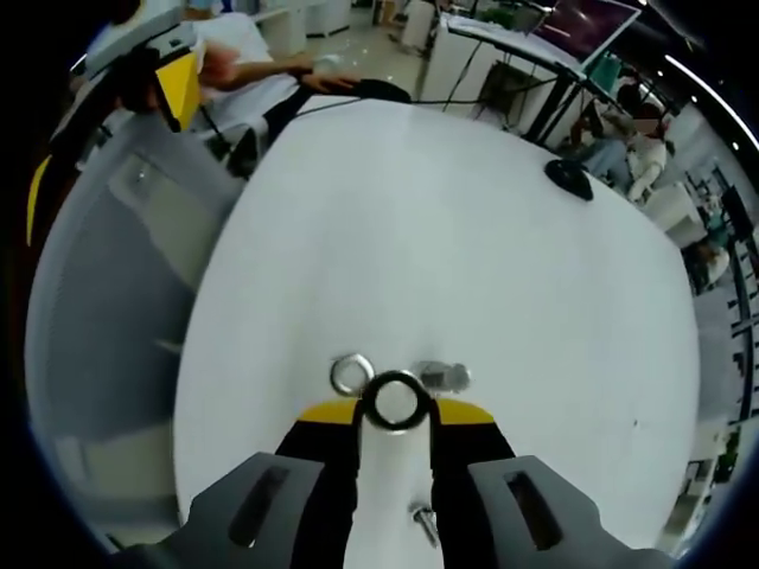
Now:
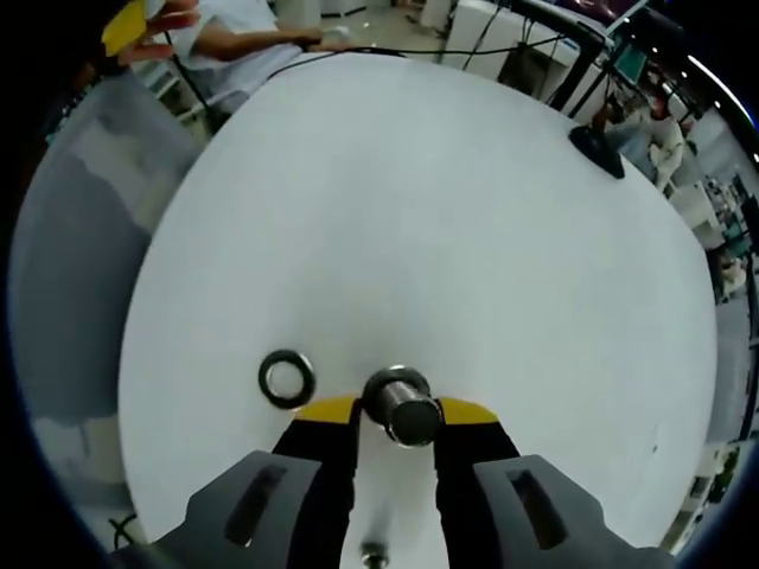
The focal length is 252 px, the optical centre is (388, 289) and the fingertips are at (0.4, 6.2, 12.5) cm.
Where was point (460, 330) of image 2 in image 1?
[457, 342]
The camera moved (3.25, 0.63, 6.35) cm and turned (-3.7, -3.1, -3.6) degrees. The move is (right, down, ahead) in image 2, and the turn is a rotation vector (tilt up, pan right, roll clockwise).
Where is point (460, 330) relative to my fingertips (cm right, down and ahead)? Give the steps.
In image 1: (457, 342)
Lens distortion: too large to triangulate
Estimated depth ≈ 14.3 cm
Right of the camera ≈ 4.3 cm
Down from the camera ≈ 2.4 cm
Offset = (right, down, depth) - fingertips = (4.3, 2.4, 14.3) - (0.4, 6.2, 12.5) = (3.9, -3.8, 1.8) cm
Between the fingers? no
